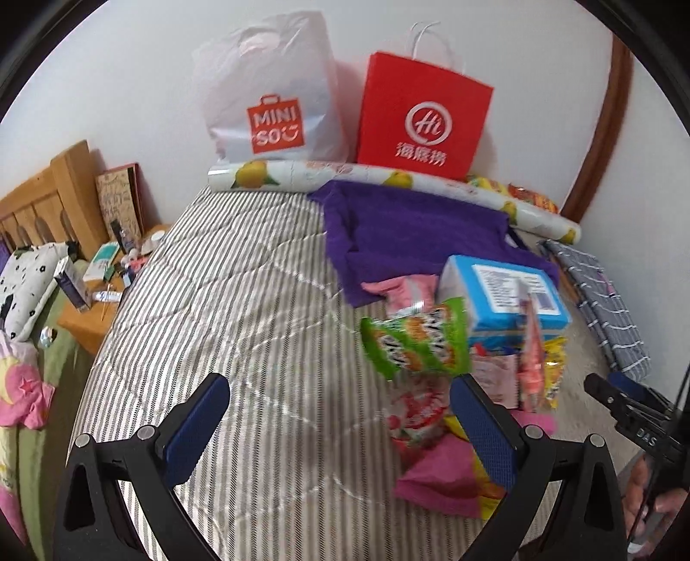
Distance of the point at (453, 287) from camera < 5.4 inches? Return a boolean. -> False
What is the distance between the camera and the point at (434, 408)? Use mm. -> 183 millimetres
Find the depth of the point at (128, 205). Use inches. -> 20.1 inches
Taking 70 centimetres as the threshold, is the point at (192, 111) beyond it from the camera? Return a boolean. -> False
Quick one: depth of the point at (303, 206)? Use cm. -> 40.8 centimetres
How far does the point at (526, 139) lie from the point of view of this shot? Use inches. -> 18.0 inches
